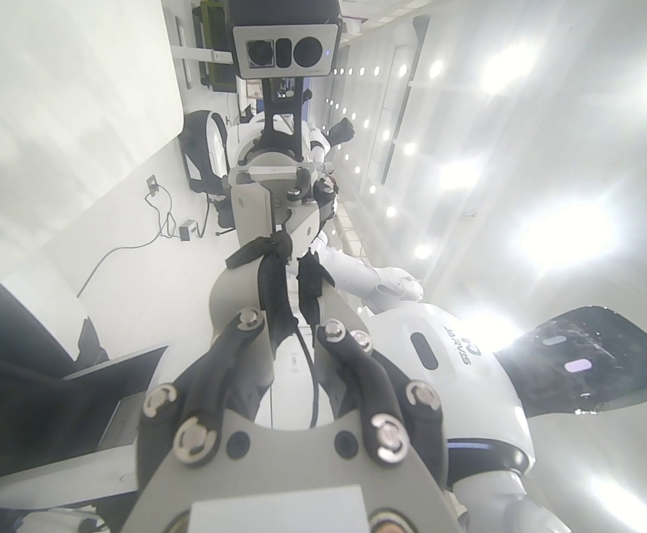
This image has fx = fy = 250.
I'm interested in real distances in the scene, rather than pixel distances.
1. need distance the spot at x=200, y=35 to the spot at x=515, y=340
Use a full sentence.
A straight line from the spot at x=200, y=35 to the spot at x=515, y=340 would be 340.0 cm long.
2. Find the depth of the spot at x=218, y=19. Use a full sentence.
From the look of it, the spot at x=218, y=19 is 224.0 cm from the camera.
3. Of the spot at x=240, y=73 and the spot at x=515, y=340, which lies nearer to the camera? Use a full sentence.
When the spot at x=240, y=73 and the spot at x=515, y=340 are compared by distance to the camera, the closer is the spot at x=240, y=73.
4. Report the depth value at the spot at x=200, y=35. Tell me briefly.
The depth at the spot at x=200, y=35 is 234.0 cm.
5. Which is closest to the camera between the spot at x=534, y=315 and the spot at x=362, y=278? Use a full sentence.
Of the spot at x=534, y=315 and the spot at x=362, y=278, the camera is closer to the spot at x=362, y=278.
